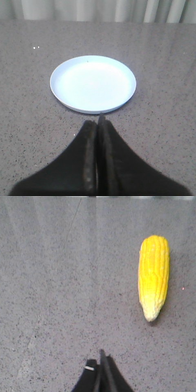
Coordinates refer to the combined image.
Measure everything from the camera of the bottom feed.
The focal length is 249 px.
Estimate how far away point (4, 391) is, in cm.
30.9
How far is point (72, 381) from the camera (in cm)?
31.7
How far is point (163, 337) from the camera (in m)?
0.360
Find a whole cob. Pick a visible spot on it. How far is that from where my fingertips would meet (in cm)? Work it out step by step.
Where the fingertips would meet: pixel (103, 377), depth: about 11.7 cm
Whole cob: pixel (154, 276), depth: about 38.5 cm
Ahead = object depth - fingertip depth = 38.5 - 11.7 = 26.8 cm
Right of the fingertips: about 8.6 cm
Down from the fingertips: about -8.3 cm
Total distance = sqrt(ahead^2 + right^2 + down^2) = sqrt(26.8^2 + 8.6^2 + (-8.3)^2) = 29.3 cm
